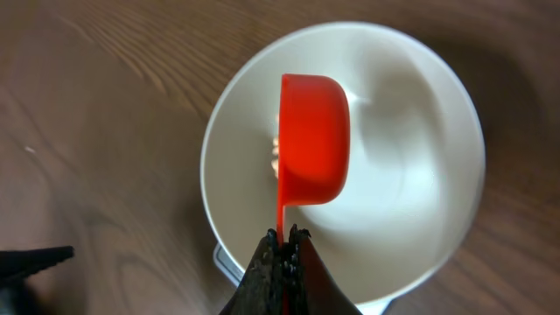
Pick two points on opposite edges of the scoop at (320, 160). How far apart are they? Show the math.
Real size ≈ 2.6 cm
Edges: (278, 159), (348, 161)
Apparent size = √((348 − 278)² + (161 − 159)²) = 70 px
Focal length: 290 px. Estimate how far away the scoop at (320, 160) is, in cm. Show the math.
Distance = focal length × real size / apparent size = 290 × 2.6 / 70 = 10.8 cm
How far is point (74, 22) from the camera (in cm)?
53.2
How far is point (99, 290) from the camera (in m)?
0.379
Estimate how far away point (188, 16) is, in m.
0.393
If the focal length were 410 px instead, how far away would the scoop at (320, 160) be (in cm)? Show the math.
Distance = focal length × real size / apparent size = 410 × 2.6 / 70 = 15.2 cm
